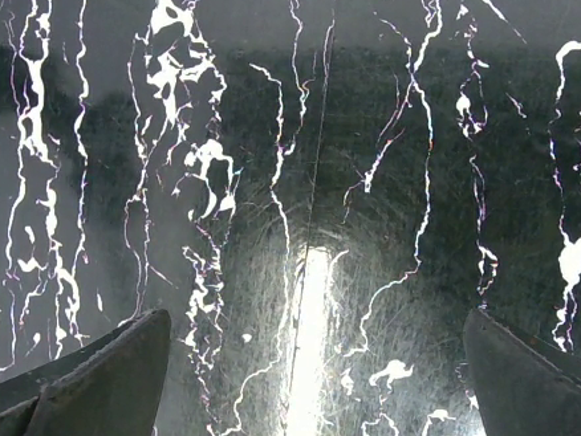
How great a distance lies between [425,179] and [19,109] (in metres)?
0.263

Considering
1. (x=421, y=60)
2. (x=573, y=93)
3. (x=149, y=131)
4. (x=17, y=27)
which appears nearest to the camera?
(x=573, y=93)

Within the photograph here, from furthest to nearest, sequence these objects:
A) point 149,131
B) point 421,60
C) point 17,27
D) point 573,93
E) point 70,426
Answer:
point 17,27 → point 149,131 → point 421,60 → point 573,93 → point 70,426

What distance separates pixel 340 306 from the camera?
0.860 ft

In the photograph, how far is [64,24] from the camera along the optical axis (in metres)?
0.332

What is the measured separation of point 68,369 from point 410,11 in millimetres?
219

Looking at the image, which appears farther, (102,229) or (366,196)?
(102,229)

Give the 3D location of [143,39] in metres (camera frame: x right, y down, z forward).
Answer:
(-0.083, -0.102, 0.309)

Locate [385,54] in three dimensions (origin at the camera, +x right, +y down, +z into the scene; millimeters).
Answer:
(46, -78, 254)

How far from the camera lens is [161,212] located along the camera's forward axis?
304 millimetres

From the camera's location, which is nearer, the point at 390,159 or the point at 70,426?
the point at 70,426

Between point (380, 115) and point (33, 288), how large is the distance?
0.248 meters

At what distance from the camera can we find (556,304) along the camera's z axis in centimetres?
22.2

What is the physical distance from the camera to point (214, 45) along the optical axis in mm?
291

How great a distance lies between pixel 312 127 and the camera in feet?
0.880

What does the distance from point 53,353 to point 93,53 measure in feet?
0.621

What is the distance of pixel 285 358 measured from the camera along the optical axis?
0.274m

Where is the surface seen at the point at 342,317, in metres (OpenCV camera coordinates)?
(0.027, 0.051, 0.261)

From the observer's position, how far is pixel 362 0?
258 millimetres

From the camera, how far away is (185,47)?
0.298 m

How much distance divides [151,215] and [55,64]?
4.59 inches

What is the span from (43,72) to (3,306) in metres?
0.156
